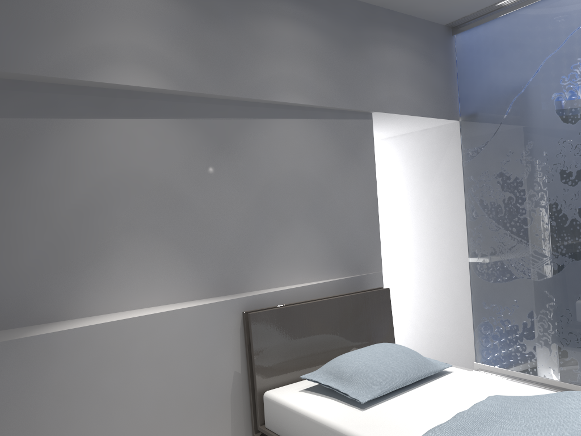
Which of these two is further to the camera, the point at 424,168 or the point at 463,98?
the point at 424,168

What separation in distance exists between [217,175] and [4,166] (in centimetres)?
103

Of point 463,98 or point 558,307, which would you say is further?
point 463,98

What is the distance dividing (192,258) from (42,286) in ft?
2.39

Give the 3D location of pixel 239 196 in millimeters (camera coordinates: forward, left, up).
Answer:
(2868, 289, 125)

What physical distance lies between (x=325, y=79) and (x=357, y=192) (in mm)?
769

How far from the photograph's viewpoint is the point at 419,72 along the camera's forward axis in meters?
3.76

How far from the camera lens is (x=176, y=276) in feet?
8.64

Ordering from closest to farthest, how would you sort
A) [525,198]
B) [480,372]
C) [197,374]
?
[197,374] < [525,198] < [480,372]

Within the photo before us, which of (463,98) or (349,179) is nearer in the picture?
(349,179)

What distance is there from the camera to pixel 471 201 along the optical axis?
3.96m

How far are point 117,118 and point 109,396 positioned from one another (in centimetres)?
131

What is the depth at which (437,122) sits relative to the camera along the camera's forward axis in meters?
4.06

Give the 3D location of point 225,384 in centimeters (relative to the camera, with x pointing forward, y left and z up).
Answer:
(260, 34, -86)

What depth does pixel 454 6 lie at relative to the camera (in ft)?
11.9

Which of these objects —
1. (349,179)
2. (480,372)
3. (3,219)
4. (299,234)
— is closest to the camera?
(3,219)

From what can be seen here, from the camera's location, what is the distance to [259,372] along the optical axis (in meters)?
2.62

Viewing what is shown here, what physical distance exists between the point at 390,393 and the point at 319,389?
1.17ft

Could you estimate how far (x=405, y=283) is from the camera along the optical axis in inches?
181

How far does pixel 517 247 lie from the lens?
12.0 ft

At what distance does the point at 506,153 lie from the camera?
3690mm

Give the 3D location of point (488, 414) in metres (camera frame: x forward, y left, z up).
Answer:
(1.95, -0.77, -0.76)

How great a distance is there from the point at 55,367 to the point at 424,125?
127 inches
